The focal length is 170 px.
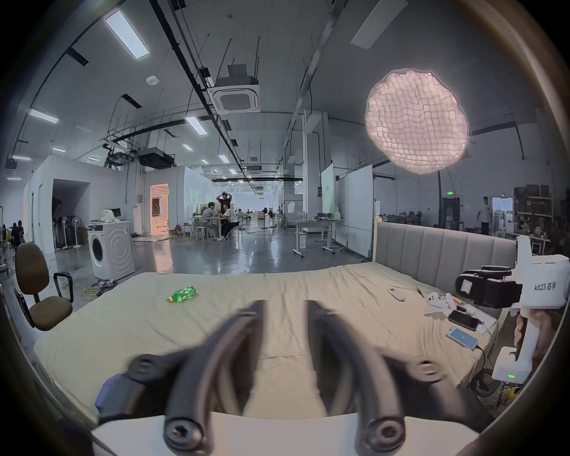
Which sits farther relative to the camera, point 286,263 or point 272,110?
point 272,110

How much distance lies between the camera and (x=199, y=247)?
4303 mm

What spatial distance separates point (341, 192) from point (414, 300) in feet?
12.520

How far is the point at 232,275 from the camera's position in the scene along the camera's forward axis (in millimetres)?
1148

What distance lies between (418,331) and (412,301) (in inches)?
9.96

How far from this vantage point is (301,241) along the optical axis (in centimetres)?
416.6

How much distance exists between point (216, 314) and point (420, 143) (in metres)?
1.703

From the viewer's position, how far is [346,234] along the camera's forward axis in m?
3.973

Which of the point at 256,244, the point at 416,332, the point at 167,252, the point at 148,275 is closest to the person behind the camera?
the point at 416,332

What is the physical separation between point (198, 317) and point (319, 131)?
7.288m

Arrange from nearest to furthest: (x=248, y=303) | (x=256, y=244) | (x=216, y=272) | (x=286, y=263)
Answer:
(x=248, y=303) < (x=216, y=272) < (x=286, y=263) < (x=256, y=244)

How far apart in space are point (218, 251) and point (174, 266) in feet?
4.270

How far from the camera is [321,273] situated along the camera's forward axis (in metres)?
1.161

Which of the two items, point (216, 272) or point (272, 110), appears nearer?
point (216, 272)

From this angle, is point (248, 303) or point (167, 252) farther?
point (167, 252)

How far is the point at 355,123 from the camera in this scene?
6.389 meters

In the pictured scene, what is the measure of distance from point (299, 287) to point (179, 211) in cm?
703.3

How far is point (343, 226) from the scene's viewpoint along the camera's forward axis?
412.5cm

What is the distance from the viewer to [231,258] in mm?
3412

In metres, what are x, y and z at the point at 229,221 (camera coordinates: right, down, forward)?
(-1.895, -0.263, 5.538)

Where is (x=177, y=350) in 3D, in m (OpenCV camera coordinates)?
(-0.360, 0.406, 0.393)

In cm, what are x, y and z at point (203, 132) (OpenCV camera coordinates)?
(-246.3, -292.4, 420.5)

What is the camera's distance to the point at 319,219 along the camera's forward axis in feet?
12.092
